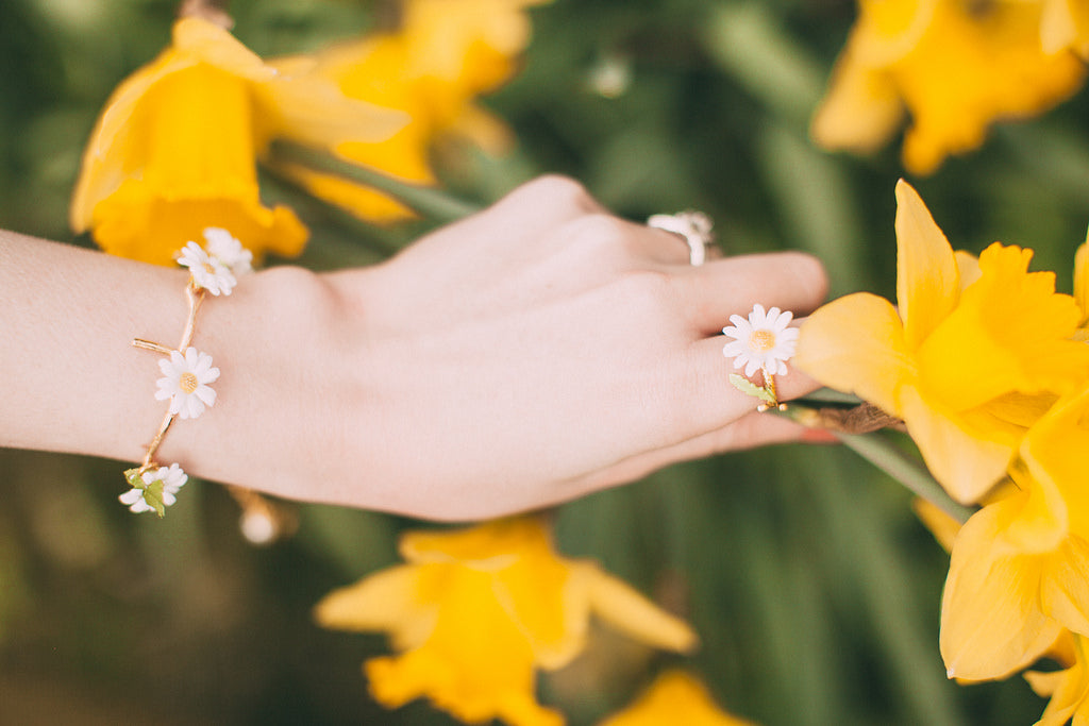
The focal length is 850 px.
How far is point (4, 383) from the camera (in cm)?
18.2
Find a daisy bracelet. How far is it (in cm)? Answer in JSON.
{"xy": [185, 367], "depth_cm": 18.9}
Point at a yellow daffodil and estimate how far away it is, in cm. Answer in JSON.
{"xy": [205, 148], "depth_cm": 21.2}
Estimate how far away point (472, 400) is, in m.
0.20
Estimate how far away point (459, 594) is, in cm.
23.9
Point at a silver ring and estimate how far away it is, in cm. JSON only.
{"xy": [687, 231], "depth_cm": 23.0}
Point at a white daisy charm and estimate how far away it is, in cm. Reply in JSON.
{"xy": [761, 341], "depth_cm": 17.6}
